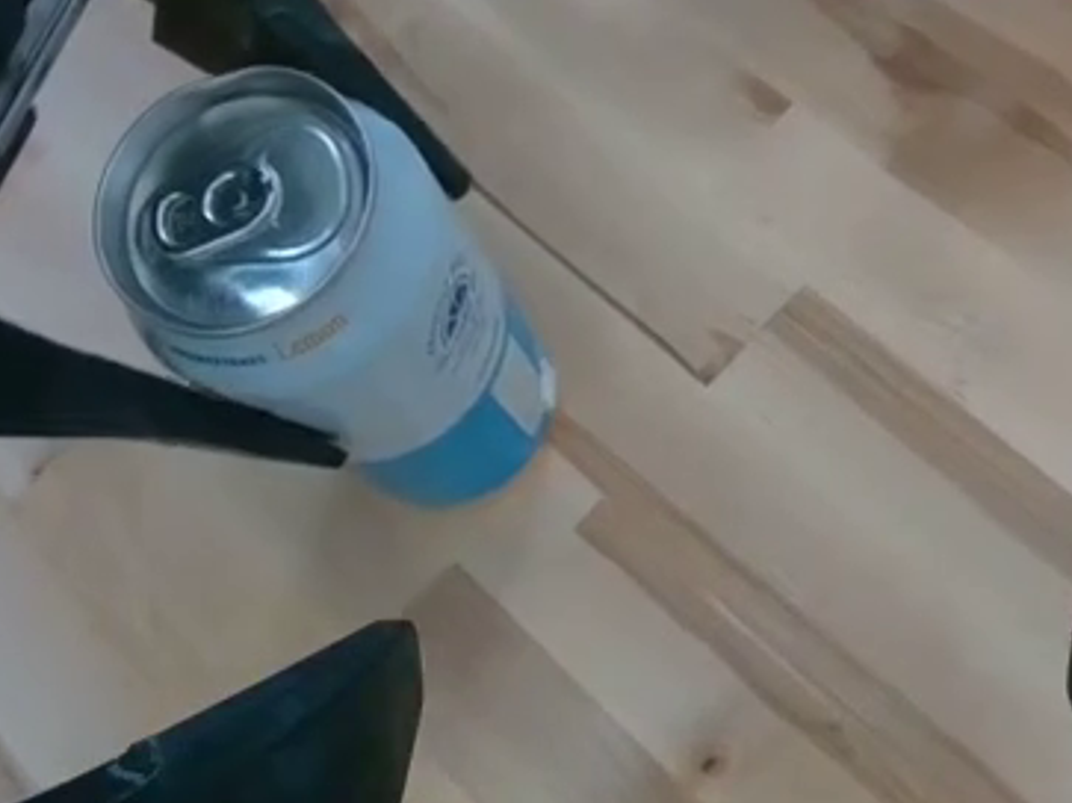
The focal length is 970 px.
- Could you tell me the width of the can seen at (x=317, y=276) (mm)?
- 61 mm
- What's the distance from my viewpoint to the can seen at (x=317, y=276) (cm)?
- 18.0 cm
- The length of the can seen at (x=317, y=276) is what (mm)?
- 124 mm
